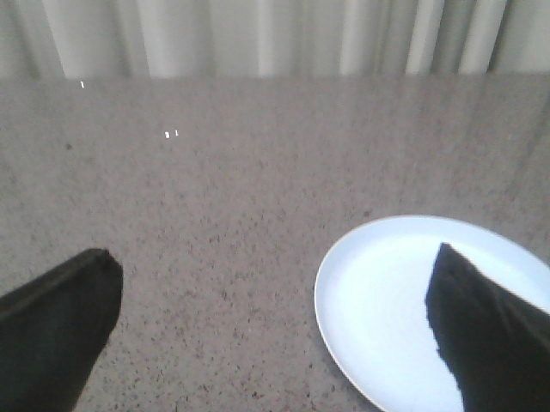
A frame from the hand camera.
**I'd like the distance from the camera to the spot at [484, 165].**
46.2 cm

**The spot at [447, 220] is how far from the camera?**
36.7 cm

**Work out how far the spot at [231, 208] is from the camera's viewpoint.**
41.1 cm

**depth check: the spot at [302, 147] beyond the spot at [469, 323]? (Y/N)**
Y

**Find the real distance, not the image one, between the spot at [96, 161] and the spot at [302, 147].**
23.5 cm

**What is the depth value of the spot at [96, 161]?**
47.7 cm

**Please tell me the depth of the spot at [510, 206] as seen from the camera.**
40.8 cm

